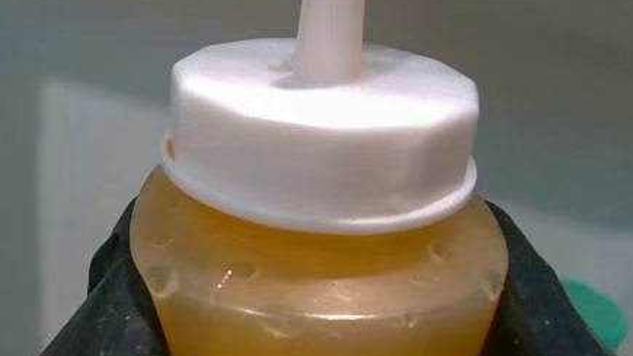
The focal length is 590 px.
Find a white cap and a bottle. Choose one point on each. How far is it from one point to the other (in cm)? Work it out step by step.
White cap: at (317, 132), depth ≈ 5.4 cm
Bottle: at (320, 256), depth ≈ 5.8 cm
Offset in the image plane ≈ 1.2 cm
Depth offset = 5.8 − 5.4 = 0.4 cm
Total distance = √(offset in the image plane² + depth offset²) = √(1.2² + 0.4²) = 1.3 cm
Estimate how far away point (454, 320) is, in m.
0.060
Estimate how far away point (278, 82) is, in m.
0.061
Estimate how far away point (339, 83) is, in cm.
6.0
